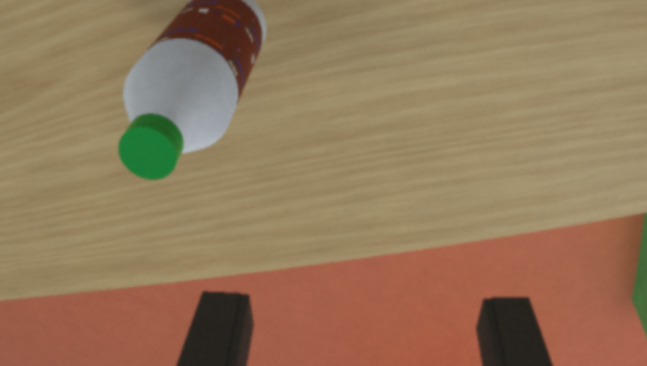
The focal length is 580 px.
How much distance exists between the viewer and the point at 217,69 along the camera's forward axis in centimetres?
29.7

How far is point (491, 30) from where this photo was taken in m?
0.389

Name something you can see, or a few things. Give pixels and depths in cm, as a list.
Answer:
- bottle (191, 81): 28.5 cm

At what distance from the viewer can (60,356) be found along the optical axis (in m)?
2.251

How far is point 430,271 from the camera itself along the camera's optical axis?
1.794 meters

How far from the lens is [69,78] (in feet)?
1.420

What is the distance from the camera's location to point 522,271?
69.77 inches

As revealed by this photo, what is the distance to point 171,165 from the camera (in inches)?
10.60

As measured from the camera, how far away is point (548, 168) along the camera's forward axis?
45.3 centimetres

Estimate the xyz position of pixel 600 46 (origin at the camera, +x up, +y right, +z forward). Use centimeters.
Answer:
(10.2, 20.4, 38.6)
